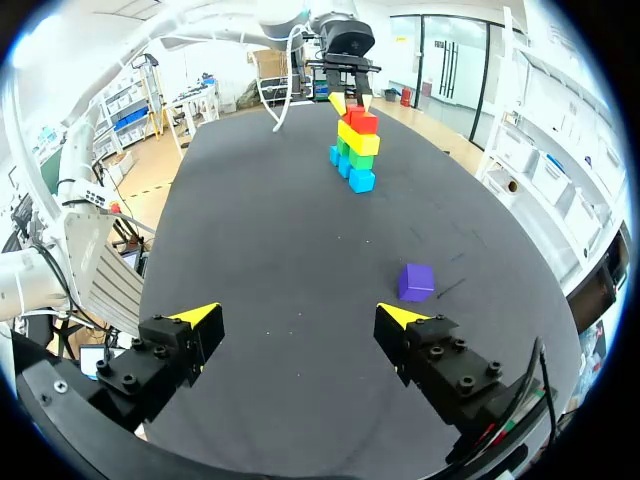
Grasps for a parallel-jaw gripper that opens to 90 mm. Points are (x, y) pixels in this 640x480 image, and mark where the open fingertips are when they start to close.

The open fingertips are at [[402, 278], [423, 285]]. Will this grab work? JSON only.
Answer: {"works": false, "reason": "too_narrow"}

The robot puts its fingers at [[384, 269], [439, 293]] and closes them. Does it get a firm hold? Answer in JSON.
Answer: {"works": true}

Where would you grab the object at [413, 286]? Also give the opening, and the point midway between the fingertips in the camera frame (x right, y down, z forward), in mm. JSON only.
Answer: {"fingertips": [[382, 272], [440, 303]], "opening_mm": 78, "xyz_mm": [114, 60, 205]}

